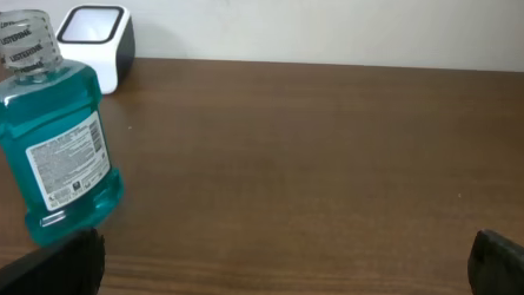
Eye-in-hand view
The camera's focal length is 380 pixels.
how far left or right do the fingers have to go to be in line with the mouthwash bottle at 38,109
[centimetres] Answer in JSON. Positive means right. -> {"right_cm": -16.1}
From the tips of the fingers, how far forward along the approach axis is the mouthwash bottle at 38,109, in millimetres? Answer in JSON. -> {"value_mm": 151}
